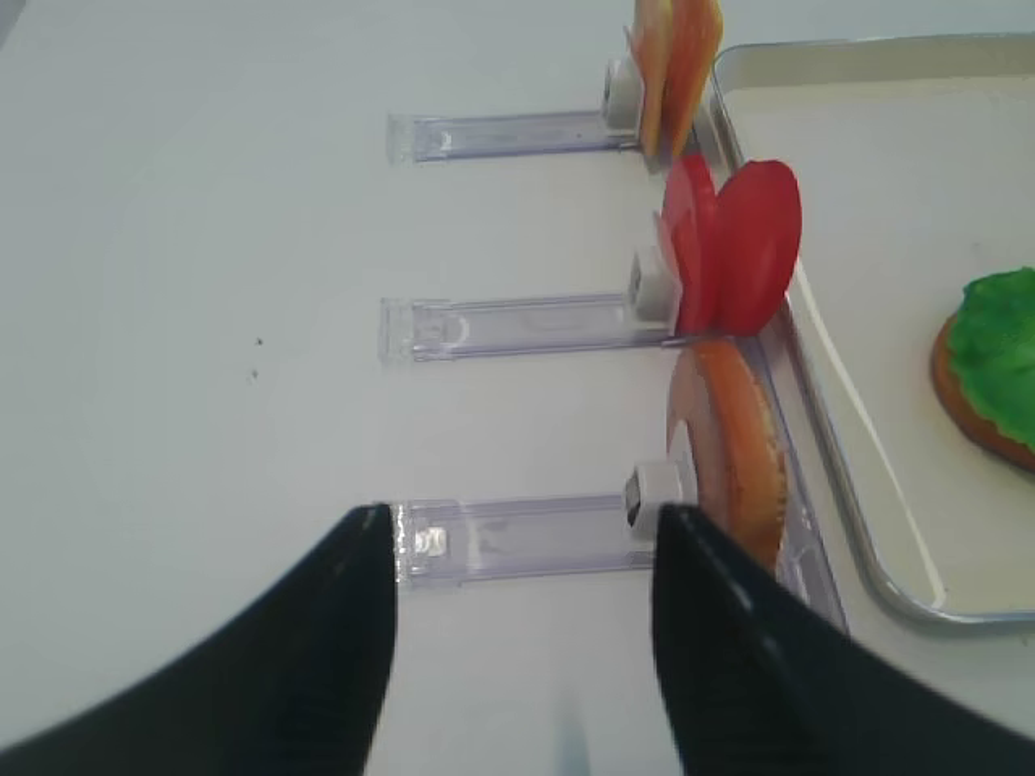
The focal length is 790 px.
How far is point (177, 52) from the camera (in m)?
0.545
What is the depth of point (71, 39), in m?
0.556
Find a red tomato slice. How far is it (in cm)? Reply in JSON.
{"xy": [760, 201], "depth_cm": 34.3}
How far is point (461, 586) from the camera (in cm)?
32.4
